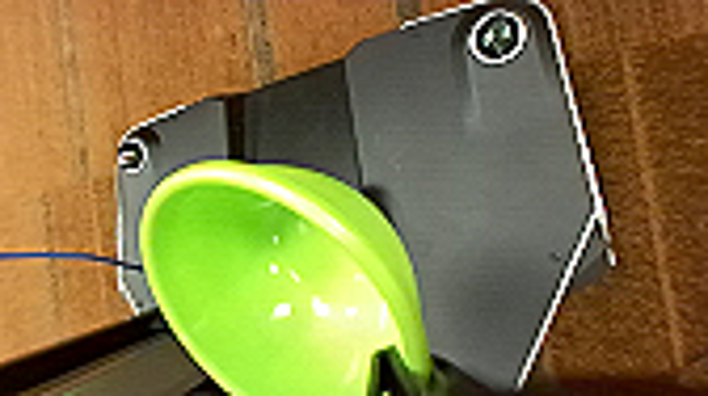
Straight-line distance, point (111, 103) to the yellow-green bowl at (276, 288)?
Best guess: 1.077 meters.
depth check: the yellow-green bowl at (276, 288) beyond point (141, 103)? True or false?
false
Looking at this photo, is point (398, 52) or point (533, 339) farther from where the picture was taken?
Farther: point (398, 52)
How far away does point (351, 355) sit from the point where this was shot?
I'd say 0.151 meters.
